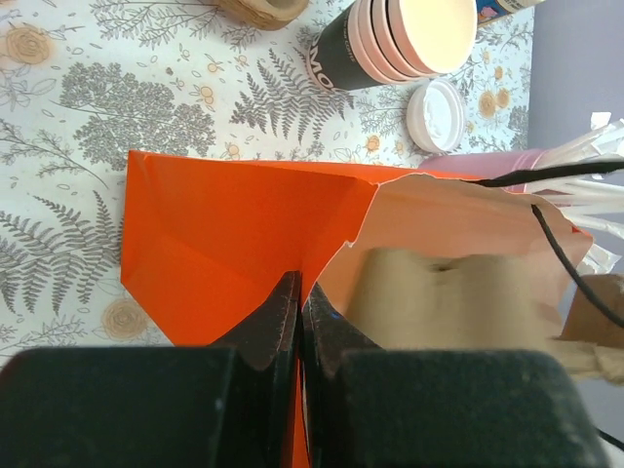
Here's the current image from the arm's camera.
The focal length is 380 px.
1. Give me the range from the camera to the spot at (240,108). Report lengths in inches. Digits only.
15.2
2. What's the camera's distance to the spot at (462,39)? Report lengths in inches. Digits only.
12.3
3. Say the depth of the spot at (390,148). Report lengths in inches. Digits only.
19.3
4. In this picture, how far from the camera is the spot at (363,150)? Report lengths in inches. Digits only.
18.4
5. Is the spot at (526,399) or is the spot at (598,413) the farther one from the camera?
spot at (598,413)
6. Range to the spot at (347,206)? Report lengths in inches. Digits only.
4.7
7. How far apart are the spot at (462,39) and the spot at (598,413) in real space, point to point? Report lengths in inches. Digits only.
26.4
